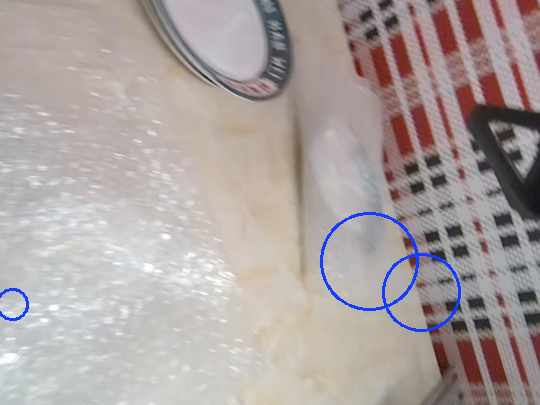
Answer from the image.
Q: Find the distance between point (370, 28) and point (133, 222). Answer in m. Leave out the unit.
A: 0.625
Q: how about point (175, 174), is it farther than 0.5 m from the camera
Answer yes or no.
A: No.
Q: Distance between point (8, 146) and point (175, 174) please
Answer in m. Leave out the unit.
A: 0.139
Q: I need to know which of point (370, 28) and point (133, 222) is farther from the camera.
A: point (370, 28)
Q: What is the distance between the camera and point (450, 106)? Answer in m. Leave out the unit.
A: 0.737
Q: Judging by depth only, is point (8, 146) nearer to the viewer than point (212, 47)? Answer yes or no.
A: Yes.
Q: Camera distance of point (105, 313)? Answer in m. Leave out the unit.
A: 0.279
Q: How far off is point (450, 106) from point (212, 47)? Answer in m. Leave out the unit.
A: 0.441
